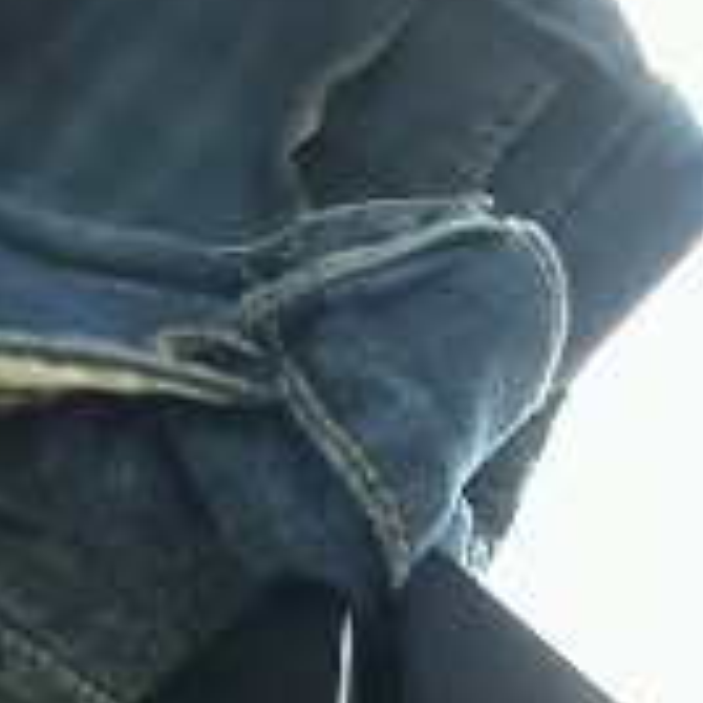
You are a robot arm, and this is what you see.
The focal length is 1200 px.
- what is distance of point (532,658) to the camera
(A) 121 millimetres
(B) 47 millimetres
(C) 194 millimetres
(D) 76 millimetres
- A
- From where this photo was taken, how far away is point (228,695)?
(A) 111 millimetres
(B) 217 millimetres
- A
- camera distance: point (228,663) less than point (642,396)?
(A) Yes
(B) No
- A
- What's the distance from my viewpoint to point (469,658)?
(A) 73 millimetres
(B) 119 millimetres
- B
- What's the camera's distance to point (490,653)?
(A) 120 millimetres
(B) 80 millimetres
- A
